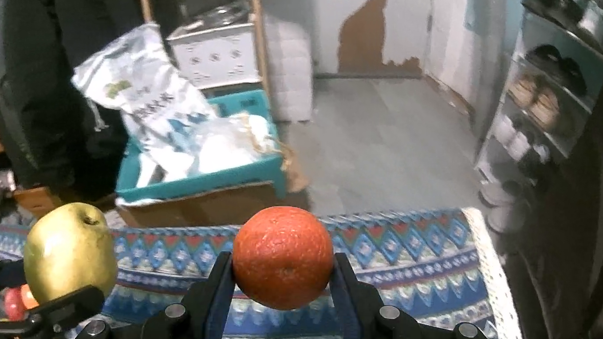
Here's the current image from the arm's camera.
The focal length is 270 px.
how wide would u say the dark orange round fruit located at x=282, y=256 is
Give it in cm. Approx. 4.1 cm.
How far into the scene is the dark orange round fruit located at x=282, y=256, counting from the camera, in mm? Approx. 100 mm.
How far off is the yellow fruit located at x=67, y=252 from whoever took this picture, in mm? Approx. 115 mm.
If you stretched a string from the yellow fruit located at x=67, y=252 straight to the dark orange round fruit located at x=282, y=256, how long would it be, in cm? Approx. 12.0 cm.
